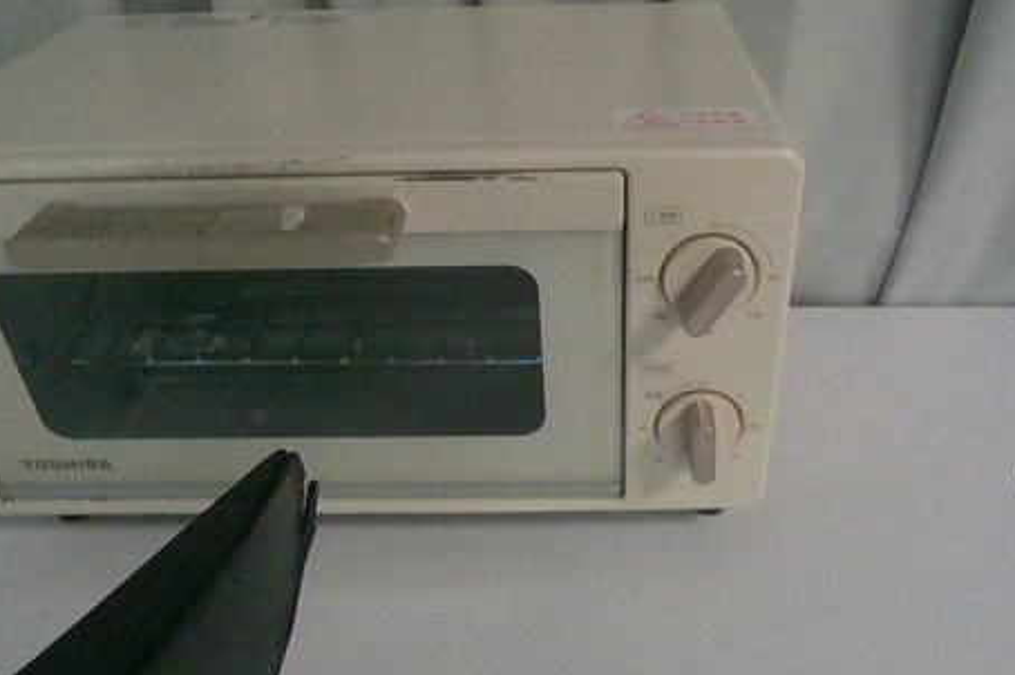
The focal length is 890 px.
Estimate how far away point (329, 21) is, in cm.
45.3
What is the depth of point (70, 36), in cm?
44.4
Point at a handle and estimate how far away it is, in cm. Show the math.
Position in the image: (70, 235)
Edges: (9, 239), (400, 231)
Apparent span = √((400 − 9)² + (239 − 231)²) = 391 px
Physical span ≈ 13.2 cm
Distance = focal length × physical span / apparent span = 890 × 13.2 / 391 = 30.0 cm
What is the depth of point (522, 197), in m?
0.309
